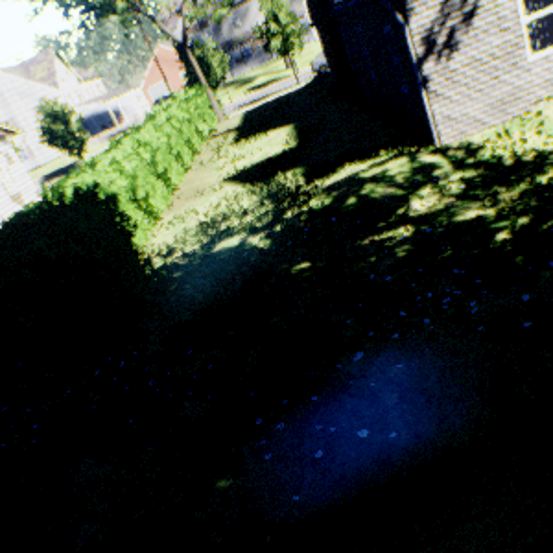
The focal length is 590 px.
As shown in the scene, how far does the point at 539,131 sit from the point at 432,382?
272 inches

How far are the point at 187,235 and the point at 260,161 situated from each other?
6.70 metres

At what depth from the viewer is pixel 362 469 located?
17.3 ft

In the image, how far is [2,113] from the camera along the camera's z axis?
239 ft

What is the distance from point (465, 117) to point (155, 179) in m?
11.3

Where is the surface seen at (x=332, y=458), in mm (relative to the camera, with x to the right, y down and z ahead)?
(541, 1755, 5507)

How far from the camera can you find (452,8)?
1227 cm

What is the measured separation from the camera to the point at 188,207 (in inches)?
749

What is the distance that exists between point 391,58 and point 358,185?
199 inches

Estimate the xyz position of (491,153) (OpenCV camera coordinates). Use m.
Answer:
(3.97, -2.20, 11.12)

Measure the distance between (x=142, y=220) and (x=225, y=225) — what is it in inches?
130

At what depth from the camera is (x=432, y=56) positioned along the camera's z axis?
1258 centimetres

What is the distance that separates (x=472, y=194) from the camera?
33.4ft

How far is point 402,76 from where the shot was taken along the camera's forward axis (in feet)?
51.5

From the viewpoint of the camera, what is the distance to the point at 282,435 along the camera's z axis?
244 inches

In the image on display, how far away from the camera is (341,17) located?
70.9 ft

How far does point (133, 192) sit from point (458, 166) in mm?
10973

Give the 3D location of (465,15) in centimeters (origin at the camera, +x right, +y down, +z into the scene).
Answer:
(379, -514, 1232)
